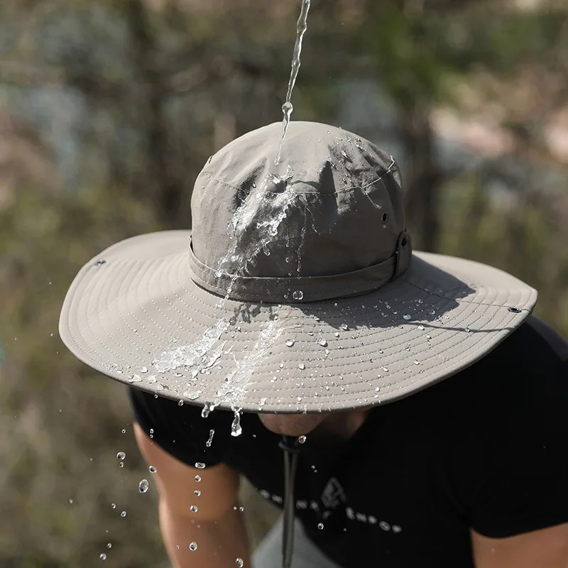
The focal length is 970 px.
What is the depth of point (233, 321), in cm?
79.7
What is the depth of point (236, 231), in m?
0.785
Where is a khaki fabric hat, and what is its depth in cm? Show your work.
Location: (290, 288)
Edge pixels: (66, 299), (531, 288)
Apparent span = √((531 − 66)² + (299 − 288)²) = 465 px
Physical span ≈ 38.0 cm
Depth = focal length × physical span ÷ apparent span = 970 × 38.0 ÷ 465 = 79.3 cm
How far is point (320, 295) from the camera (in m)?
0.793
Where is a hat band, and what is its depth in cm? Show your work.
Location: (302, 282)
Edge pixels: (198, 284), (409, 265)
Apparent span = √((409 − 198)² + (284 − 265)²) = 212 px
Physical span ≈ 17.3 cm
Depth = focal length × physical span ÷ apparent span = 970 × 17.3 ÷ 212 = 79.2 cm
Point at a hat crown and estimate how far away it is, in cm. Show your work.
Location: (296, 204)
Edge pixels: (192, 213), (400, 196)
Apparent span = √((400 − 192)² + (213 − 196)²) = 209 px
Physical span ≈ 17.0 cm
Depth = focal length × physical span ÷ apparent span = 970 × 17.0 ÷ 209 = 78.9 cm
